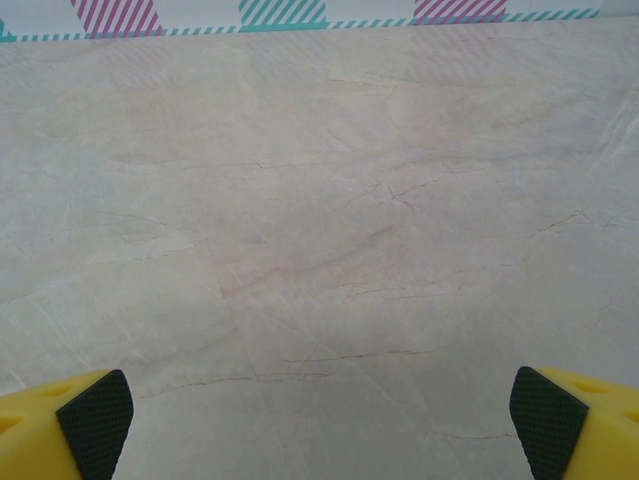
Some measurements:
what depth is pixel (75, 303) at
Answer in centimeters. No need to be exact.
19 cm.
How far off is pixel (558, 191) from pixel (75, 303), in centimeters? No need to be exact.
26 cm.
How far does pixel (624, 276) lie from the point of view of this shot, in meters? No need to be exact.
0.18 m.
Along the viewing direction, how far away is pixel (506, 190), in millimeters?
222 mm.
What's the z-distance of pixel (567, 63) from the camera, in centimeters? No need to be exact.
30 cm.
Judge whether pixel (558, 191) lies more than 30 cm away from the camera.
No.
